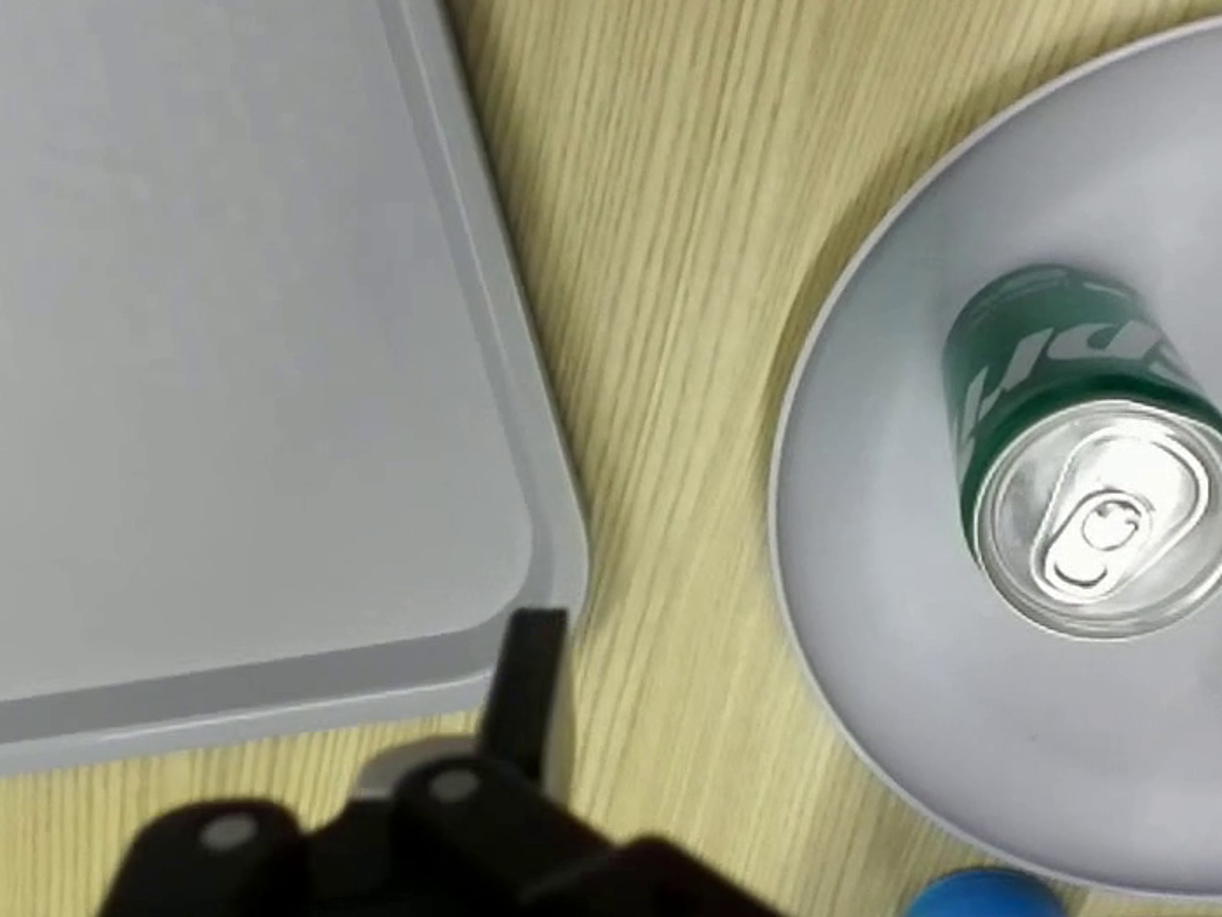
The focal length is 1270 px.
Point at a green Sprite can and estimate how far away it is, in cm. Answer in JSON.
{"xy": [1102, 459], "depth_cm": 24.6}
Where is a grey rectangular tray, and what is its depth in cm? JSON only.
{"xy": [56, 415], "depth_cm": 38.7}
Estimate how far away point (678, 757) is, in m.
0.419
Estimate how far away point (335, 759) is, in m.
0.434
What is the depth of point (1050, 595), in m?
0.259
